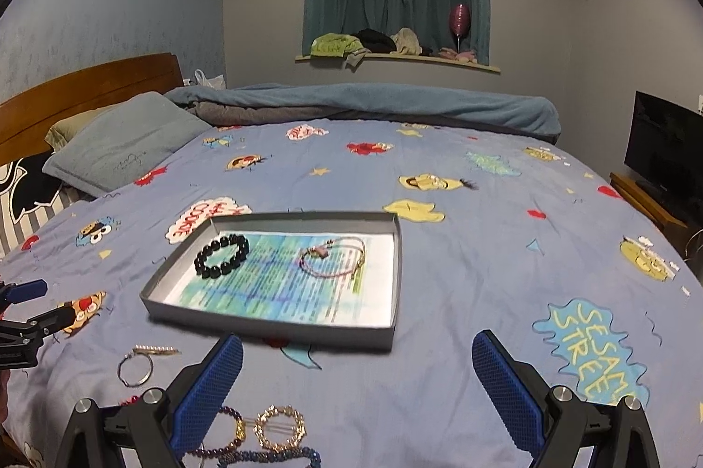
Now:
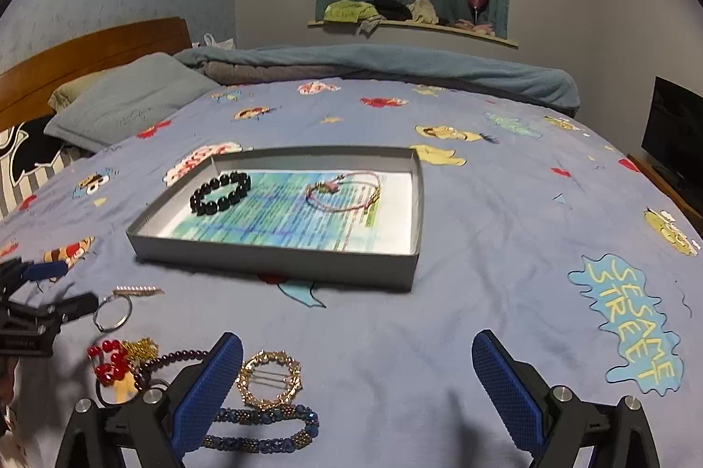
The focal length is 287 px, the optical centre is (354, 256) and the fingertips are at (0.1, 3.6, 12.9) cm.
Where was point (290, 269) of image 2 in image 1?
[290, 335]
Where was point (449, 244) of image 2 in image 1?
[425, 305]
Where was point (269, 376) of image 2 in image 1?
[279, 425]
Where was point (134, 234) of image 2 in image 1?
[147, 298]
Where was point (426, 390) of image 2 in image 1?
[404, 434]
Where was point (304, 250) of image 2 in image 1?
[301, 322]
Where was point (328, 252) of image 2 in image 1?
[321, 325]
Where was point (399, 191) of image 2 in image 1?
[382, 254]
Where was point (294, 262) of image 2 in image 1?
[293, 330]
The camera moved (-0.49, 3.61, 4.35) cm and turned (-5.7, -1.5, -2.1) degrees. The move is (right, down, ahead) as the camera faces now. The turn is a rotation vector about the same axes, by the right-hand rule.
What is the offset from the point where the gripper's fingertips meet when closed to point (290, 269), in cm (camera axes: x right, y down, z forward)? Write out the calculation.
In image 1: (290, 335)
Lens distortion: too large to triangulate
Depth ≈ 21.4 cm
Right of the camera = (x − centre x) × depth ÷ focal length = (290 − 354) × 21.4 ÷ 287 = -4.8 cm
Down from the camera = (y − centre y) × depth ÷ focal length = (269 − 256) × 21.4 ÷ 287 = 1.0 cm
From the fingertips = (right, down, depth) − fingertips = (-4.8, 1.0, 21.4) − (0.1, 3.6, 12.9) = (-4.9, -2.6, 8.5) cm
Is that point where the fingertips would close? no
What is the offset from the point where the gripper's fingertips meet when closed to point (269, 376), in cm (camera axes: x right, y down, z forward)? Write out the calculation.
In image 1: (279, 425)
Lens distortion: too large to triangulate
Depth ≈ 15.5 cm
Right of the camera ≈ -5.1 cm
Down from the camera ≈ 7.1 cm
From the fingertips = (right, down, depth) − fingertips = (-5.1, 7.1, 15.5) − (0.1, 3.6, 12.9) = (-5.2, 3.5, 2.6) cm
Is that point where the fingertips would close? no
